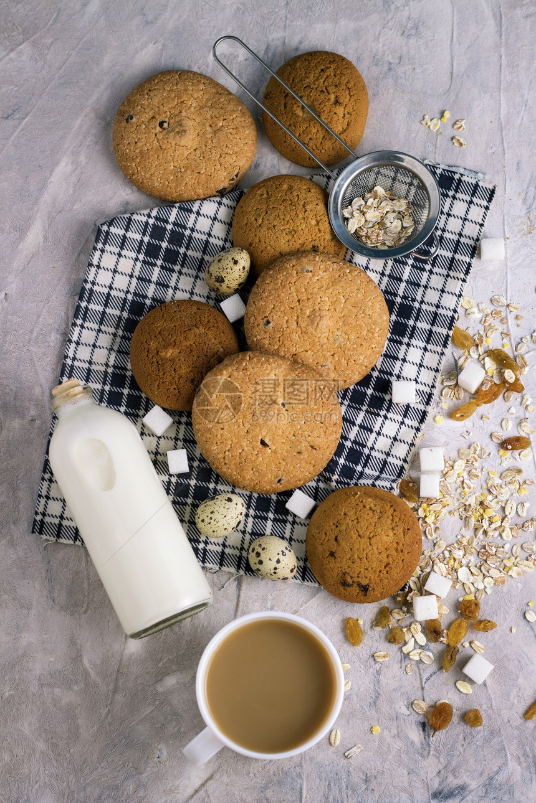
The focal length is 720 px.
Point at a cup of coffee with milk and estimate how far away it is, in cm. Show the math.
Location: (267, 688)
Endpoints: (189, 759), (323, 635)
Size in the image = sqrt((323 - 189)^2 + (759 - 635)^2) = 183 px
Physical size ≈ 11.5 cm
Distance from the camera = focal length * physical size / size in the image = 720 * 11.5 / 183 = 45.2 cm
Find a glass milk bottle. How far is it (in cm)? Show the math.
Location: (124, 514)
Endpoints: (63, 384), (174, 622)
Size in the image = sqrt((174 - 63)^2 + (622 - 384)^2) = 263 px
Physical size ≈ 16.7 cm
Distance from the camera = focal length * physical size / size in the image = 720 * 16.7 / 263 = 45.7 cm
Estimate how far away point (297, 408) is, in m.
0.482
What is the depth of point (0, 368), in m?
0.532
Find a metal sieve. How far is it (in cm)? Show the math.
Location: (365, 179)
Endpoints: (214, 44), (439, 245)
Size in the image = sqrt((439 - 214)^2 + (245 - 44)^2) = 302 px
Physical size ≈ 21.5 cm
Distance from the camera = focal length * physical size / size in the image = 720 * 21.5 / 302 = 51.3 cm
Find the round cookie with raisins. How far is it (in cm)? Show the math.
Location: (266, 421)
Endpoints: (195, 396), (335, 449)
Size in the image = sqrt((335 - 195)^2 + (449 - 396)^2) = 150 px
Physical size ≈ 9.9 cm
Distance from the camera = focal length * physical size / size in the image = 720 * 9.9 / 150 = 47.5 cm
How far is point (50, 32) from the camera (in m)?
0.540
